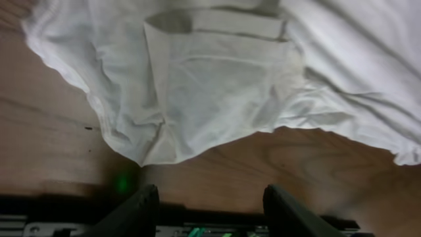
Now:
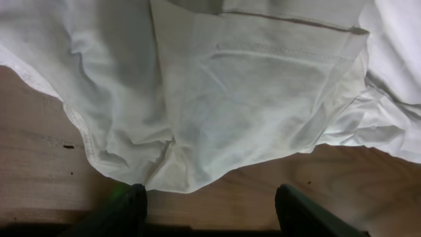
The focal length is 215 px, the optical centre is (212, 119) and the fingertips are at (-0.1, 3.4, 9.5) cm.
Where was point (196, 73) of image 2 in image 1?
[176, 71]
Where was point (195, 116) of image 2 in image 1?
[177, 102]
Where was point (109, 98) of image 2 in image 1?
[119, 89]
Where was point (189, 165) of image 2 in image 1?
[175, 139]
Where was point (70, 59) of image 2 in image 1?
[96, 63]
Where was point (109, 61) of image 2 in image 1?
[120, 64]
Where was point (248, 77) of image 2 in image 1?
[214, 73]
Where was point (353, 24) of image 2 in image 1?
[278, 35]
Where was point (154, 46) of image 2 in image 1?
[147, 55]
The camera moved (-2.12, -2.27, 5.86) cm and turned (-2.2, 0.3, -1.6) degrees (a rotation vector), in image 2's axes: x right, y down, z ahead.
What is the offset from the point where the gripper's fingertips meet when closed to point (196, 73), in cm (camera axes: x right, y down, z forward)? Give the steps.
In image 1: (176, 71)
Lens distortion: small
Corrected for the turn = (176, 71) rotated by (2.2, -0.3, 1.6) degrees = (176, 61)
Disparity in x = 176 - 196 = -20 px
Pixels from centre = 176 - 212 = -36 px
Depth = (focal length * move right - pixels from centre * move ahead) / disparity = (215 * (-2.12) - (-36) * 5.86) / (-20) = (-455.8 - (-210.96)) / (-20) = -244.84 / (-20) = 12.2 cm
Right of the camera = (x - centre x) * depth / focal length = (196 - 212) * 12.2 / 215 = -0.9 cm
Down from the camera = (y - centre y) * depth / focal length = (73 - 119) * 12.2 / 215 = -2.6 cm
Offset = (right, down, depth) - fingertips = (-0.9, -2.6, 12.2) - (-0.1, 3.4, 9.5) = (-0.8, -6.0, 2.7) cm
Would closing now pinch that exact spot? no
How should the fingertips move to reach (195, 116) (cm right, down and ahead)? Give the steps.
In image 1: (177, 102)
Lens distortion: small
Corrected for the turn = (177, 102) rotated by (2.2, -0.3, 1.6) degrees = (176, 93)
Disparity in y = 93 - 116 = -23 px
Pixels from centre = 93 - 119 = -26 px
Depth = (focal length * move down - pixels from centre * move ahead) / disparity = (215 * (-2.27) - (-26) * 5.86) / (-23) = (-488.05 - (-152.36)) / (-23) = -335.69 / (-23) = 14.6 cm
Right of the camera = (x - centre x) * depth / focal length = (195 - 212) * 14.6 / 215 = -1.2 cm
Down from the camera = (y - centre y) * depth / focal length = (116 - 119) * 14.6 / 215 = -0.2 cm
Offset = (right, down, depth) - fingertips = (-1.2, -0.2, 14.6) - (-0.1, 3.4, 9.5) = (-1.1, -3.6, 5.1) cm
Would closing now pinch that exact spot? no
